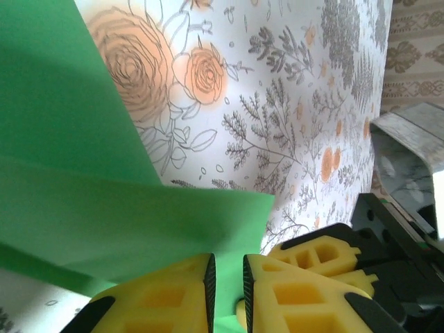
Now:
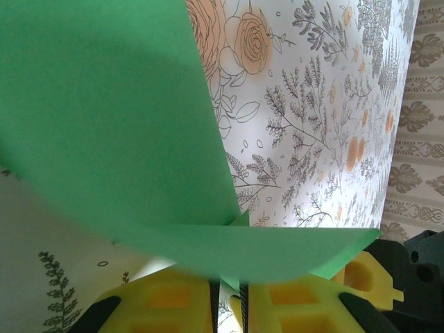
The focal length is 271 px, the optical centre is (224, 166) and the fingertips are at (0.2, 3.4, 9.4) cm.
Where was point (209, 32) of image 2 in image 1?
[155, 72]
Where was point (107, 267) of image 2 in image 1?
[57, 305]
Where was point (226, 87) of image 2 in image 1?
[178, 120]
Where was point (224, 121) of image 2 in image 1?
[177, 152]
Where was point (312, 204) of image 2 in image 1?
[284, 218]
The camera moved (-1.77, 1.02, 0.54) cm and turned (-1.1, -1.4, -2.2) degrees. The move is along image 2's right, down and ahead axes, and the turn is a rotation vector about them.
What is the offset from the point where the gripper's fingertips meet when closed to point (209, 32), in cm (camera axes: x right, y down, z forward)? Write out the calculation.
Same point in image 1: (155, 72)
Lens distortion: small
With the camera's turn undone = (155, 72) rotated by (1.1, 1.4, 2.2) degrees = (165, 64)
Disparity in x = 165 - 209 = -44 px
Pixels from centre = 165 - 224 = -59 px
Depth = (focal length * move right - pixels from centre * move ahead) / disparity = (271 * (-1.77) - (-59) * 0.54) / (-44) = (-479.67 - (-31.86)) / (-44) = -447.81 / (-44) = 10.2 cm
Right of the camera = (x - centre x) * depth / focal length = (209 - 224) * 10.2 / 271 = -0.6 cm
Down from the camera = (y - centre y) * depth / focal length = (32 - 166) * 10.2 / 271 = -5.0 cm
Offset = (right, down, depth) - fingertips = (-0.6, -5.0, 10.2) - (0.2, 3.4, 9.4) = (-0.8, -8.4, 0.8) cm
If I closed now, would that point be between the fingertips? no
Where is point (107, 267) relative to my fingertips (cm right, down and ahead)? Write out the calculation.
Same point in image 1: (57, 305)
Lens distortion: small
With the camera's turn undone = (57, 305) rotated by (1.1, 1.4, 2.2) degrees = (63, 290)
Disparity in x = 63 - 107 = -44 px
Pixels from centre = 63 - 224 = -161 px
Depth = (focal length * move right - pixels from centre * move ahead) / disparity = (271 * (-1.77) - (-161) * 0.54) / (-44) = (-479.67 - (-86.94)) / (-44) = -392.73 / (-44) = 8.9 cm
Right of the camera = (x - centre x) * depth / focal length = (107 - 224) * 8.9 / 271 = -3.8 cm
Down from the camera = (y - centre y) * depth / focal length = (267 - 166) * 8.9 / 271 = 3.3 cm
Offset = (right, down, depth) - fingertips = (-3.8, 3.3, 8.9) - (0.2, 3.4, 9.4) = (-4.0, -0.1, -0.5) cm
If I closed now, would that point be between the fingertips? maybe
